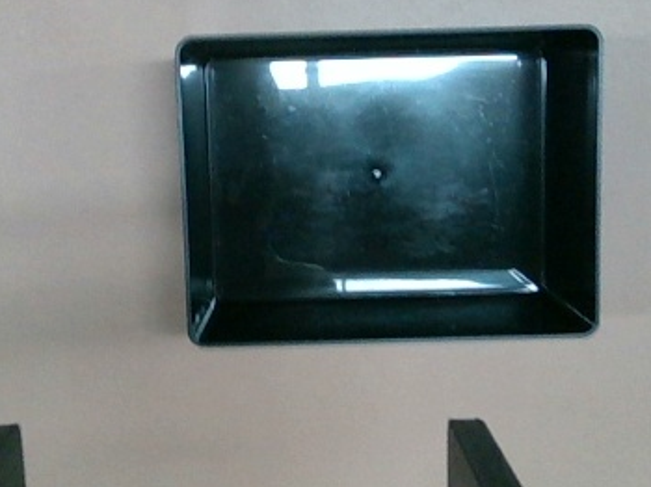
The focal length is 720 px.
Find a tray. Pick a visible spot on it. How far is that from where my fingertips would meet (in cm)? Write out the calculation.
Where the fingertips would meet: at (236, 432), depth: about 16.4 cm
Tray: at (387, 184), depth: about 64.9 cm
Forward = object depth - fingertip depth = 64.9 - 16.4 = 48.5 cm
Right of the fingertips: about 10.4 cm
Down from the fingertips: about -4.6 cm
Distance = sqrt(forward^2 + right^2 + down^2) = sqrt(48.5^2 + 10.4^2 + (-4.6)^2) = 49.8 cm
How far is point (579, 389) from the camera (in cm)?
66.4
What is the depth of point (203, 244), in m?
0.63
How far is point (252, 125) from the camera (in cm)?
64.5
